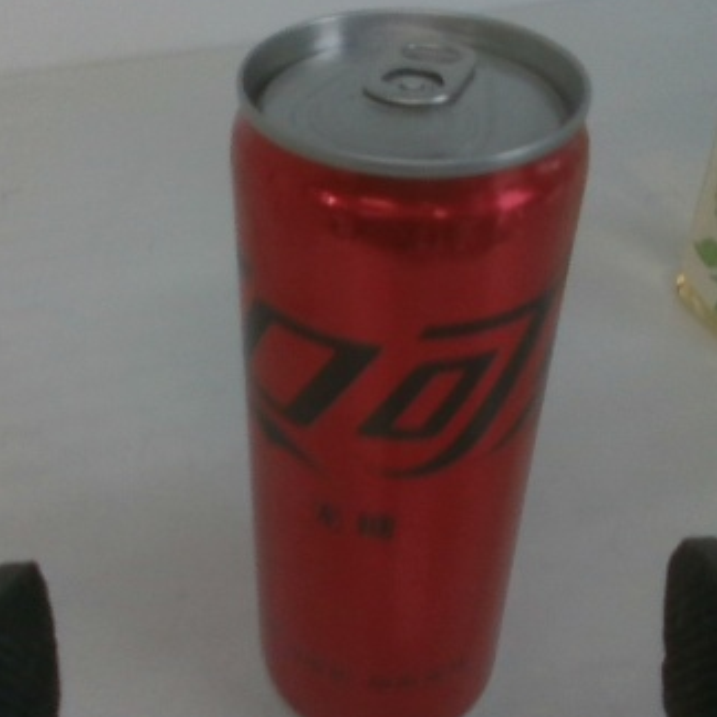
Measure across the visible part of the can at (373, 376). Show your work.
True span ~ 5.4 cm
Edge pixels: (248, 372), (544, 382)
Apparent span = sqrt((544 - 248)**2 + (382 - 372)**2) = 296 px
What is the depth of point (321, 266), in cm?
15.2
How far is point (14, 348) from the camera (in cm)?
34.4
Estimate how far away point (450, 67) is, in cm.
18.4
